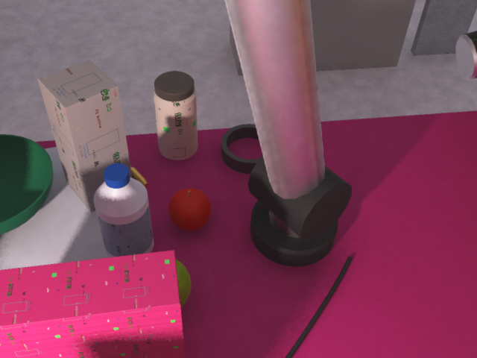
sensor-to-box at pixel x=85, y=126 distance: 69.5 cm
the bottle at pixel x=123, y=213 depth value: 66.7 cm
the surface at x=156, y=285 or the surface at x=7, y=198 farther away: the surface at x=7, y=198
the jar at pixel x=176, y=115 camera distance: 80.7 cm
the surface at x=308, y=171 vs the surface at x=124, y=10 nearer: the surface at x=308, y=171
